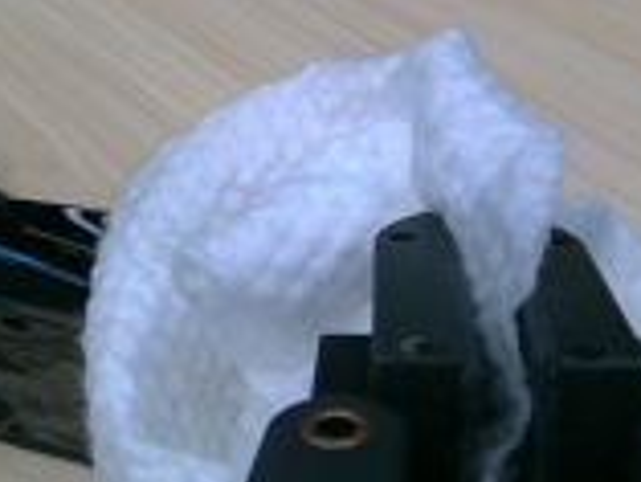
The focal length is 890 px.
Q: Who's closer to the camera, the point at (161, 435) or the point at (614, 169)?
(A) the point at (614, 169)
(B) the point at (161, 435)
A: B
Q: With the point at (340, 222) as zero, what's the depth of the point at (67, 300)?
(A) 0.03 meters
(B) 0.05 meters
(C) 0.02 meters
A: B
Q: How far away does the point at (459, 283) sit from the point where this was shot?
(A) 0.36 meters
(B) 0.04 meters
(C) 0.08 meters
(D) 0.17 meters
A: C
